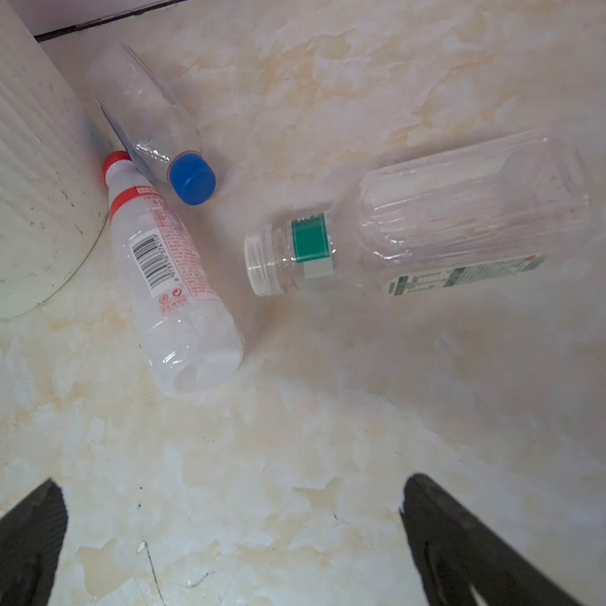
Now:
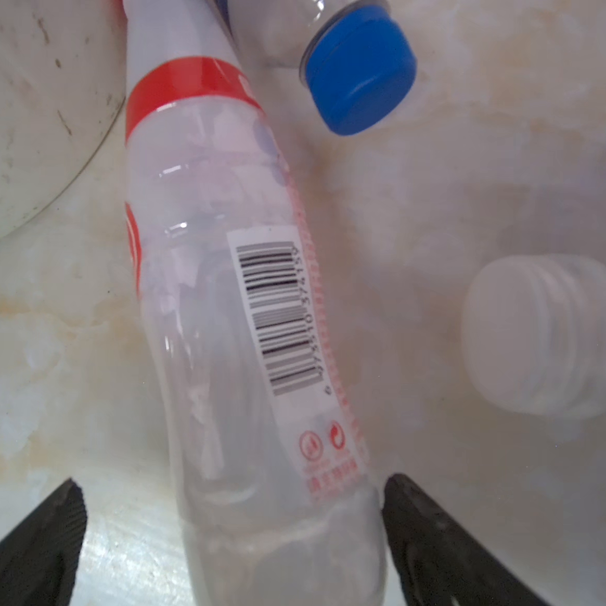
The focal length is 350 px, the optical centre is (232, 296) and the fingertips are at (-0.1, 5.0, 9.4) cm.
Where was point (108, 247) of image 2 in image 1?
[106, 283]
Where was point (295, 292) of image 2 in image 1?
[158, 251]
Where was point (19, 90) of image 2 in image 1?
[57, 219]
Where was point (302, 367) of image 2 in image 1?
[164, 274]
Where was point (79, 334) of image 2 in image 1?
[94, 328]
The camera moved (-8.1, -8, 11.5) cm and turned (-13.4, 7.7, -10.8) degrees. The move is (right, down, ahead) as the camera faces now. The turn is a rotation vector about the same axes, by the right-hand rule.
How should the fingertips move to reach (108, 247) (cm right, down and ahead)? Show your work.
Same point in image 1: (106, 283)
Lens distortion: small
Without the rotation = (106, 283) rotated by (13.4, -7.7, 10.8) degrees = (56, 164)
Parallax in y = 164 − 247 = -83 px
Pixels from centre = 164 − 296 = -132 px
Depth = (focal length × move down − pixels from centre × move ahead) / parallax = (350 × (-8) − (-132) × 11.5) / (-83) = (-2800 − (-1518)) / (-83) = -1282 / (-83) = 15.4 cm
Right of the camera ≈ -5.4 cm
Down from the camera ≈ -2.0 cm
Offset = (right, down, depth) − fingertips = (-5.4, -2.0, 15.4) − (-0.1, 5.0, 9.4) = (-5.3, -7.0, 6.0) cm
Would closing now pinch that exact spot? no
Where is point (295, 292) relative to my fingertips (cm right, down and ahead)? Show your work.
Same point in image 1: (158, 251)
Lens distortion: small
Without the rotation = (158, 251) rotated by (13.4, -7.7, 10.8) degrees = (120, 141)
Parallax in x = 120 − 295 = -175 px
Pixels from centre = 120 − 232 = -112 px
Depth = (focal length × move right − pixels from centre × move ahead) / parallax = (350 × (-8.1) − (-112) × 11.5) / (-175) = (-2835 − (-1288)) / (-175) = -1547 / (-175) = 8.8 cm
Right of the camera = (x − centre x) × depth / focal length = (295 − 232) × 8.8 / 350 = 1.6 cm
Down from the camera = (y − centre y) × depth / focal length = (292 − 296) × 8.8 / 350 = -0.1 cm
Offset = (right, down, depth) − fingertips = (1.6, -0.1, 8.8) − (-0.1, 5.0, 9.4) = (1.7, -5.1, -0.6) cm
Would closing now pinch that exact spot? no
